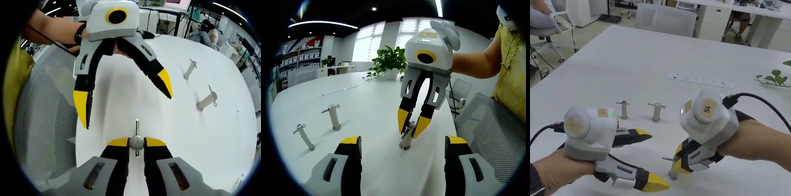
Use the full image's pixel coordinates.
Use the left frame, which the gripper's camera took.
1. How far away from the viewer does the point at (74, 100) sit? A rough figure will do. Spell it out.
Eighty-nine millimetres.
2. The point at (74, 100) from the point at (160, 54), distance? A rough figure will do. Spell it out.
Two hundred ninety-five millimetres.
3. Which sits further from the lens, the point at (160, 54) or the point at (191, 109)?
The point at (160, 54).
4. Which lies at a shorter distance from the camera: the point at (81, 125) or the point at (163, 29)?
The point at (81, 125).
5. From where this photo was taken, how far away is the point at (191, 154)? A rough figure will do. Spell it out.
One hundred thirty millimetres.
6. How far off is the point at (162, 101) from whoever took this picture? A rough figure will do. Spell it out.
One hundred ninety millimetres.
